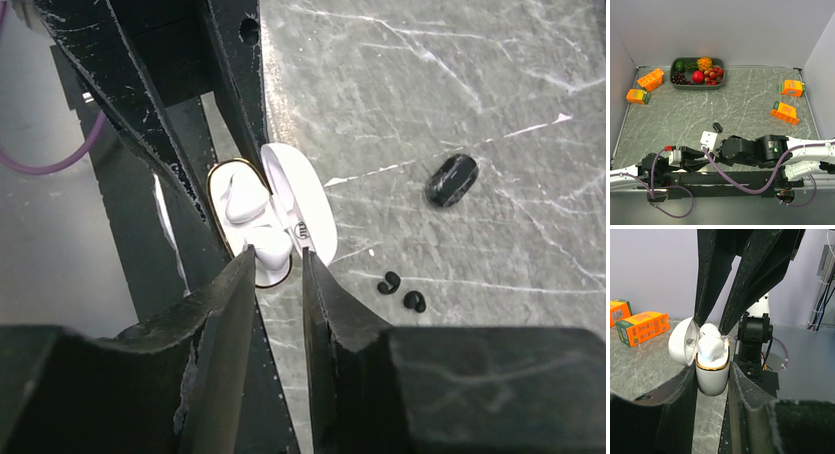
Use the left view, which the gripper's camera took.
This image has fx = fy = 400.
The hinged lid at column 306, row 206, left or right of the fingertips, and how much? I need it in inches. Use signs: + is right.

0.4

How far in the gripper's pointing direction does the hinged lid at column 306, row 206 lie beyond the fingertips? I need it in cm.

1.2

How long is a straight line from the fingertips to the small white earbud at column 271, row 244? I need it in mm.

6

